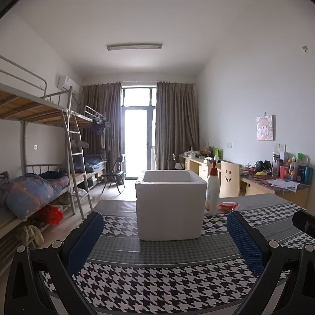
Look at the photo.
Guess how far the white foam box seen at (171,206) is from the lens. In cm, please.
It's about 33.6 centimetres away.
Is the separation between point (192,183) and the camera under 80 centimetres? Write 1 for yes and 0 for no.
1
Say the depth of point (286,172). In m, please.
Somewhere near 0.971 metres.
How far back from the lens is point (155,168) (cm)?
Maybe 391.8 centimetres.
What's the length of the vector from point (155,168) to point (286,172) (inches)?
Best guess: 125.6 inches.
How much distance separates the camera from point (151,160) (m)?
Maybe 4.083 metres.
